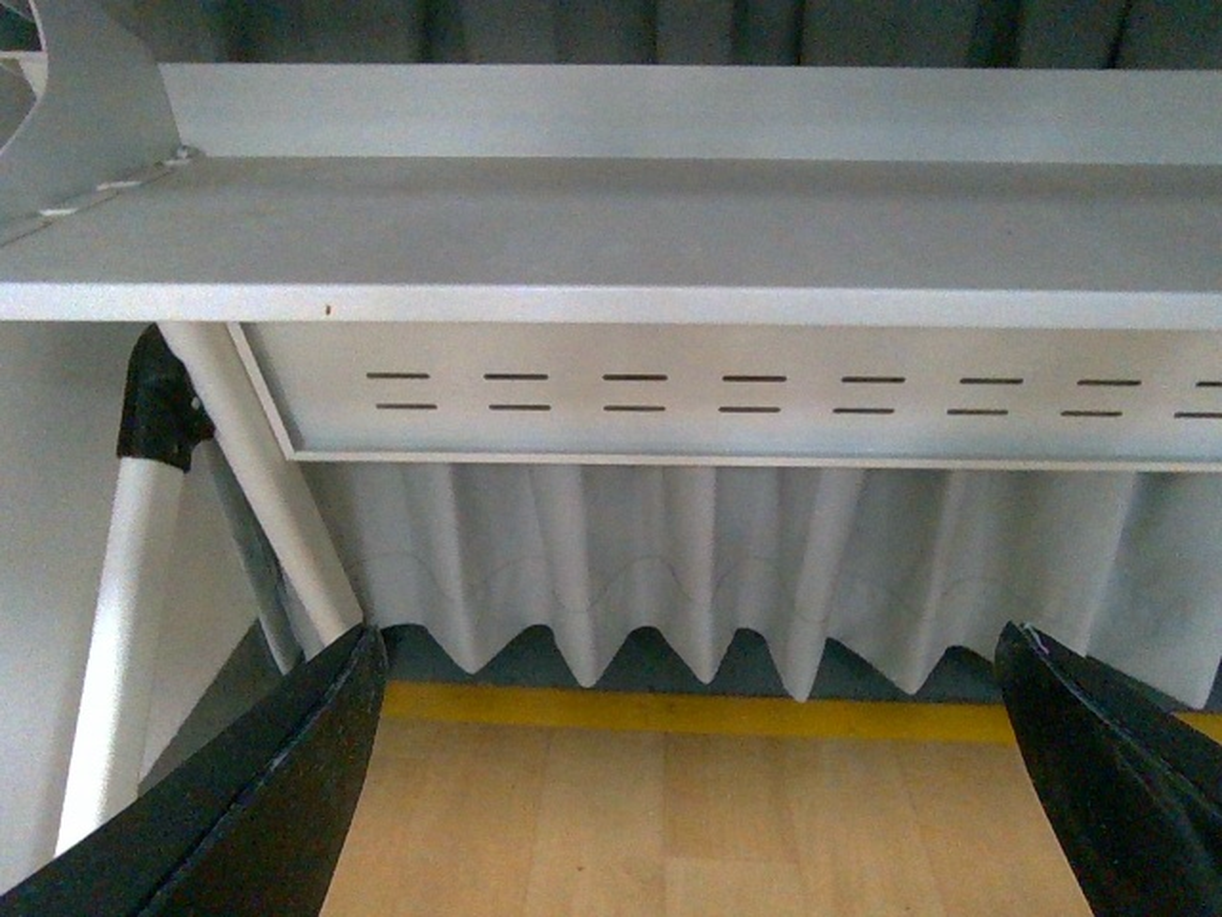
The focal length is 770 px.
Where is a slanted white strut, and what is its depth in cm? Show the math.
Position in the image: (266, 495)
Edges: (240, 485), (288, 461)
Size in the image = √((288 − 240)² + (485 − 461)²) = 54 px
True size ≈ 4.0 cm
Depth = focal length × true size ÷ size in the image = 770 × 4.0 ÷ 54 = 57.0 cm
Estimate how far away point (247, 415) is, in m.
0.567
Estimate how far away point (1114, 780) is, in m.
0.078
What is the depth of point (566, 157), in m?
0.523
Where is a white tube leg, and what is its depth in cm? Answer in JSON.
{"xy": [121, 631], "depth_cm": 48.4}
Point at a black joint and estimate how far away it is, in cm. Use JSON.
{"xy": [163, 402], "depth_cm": 55.5}
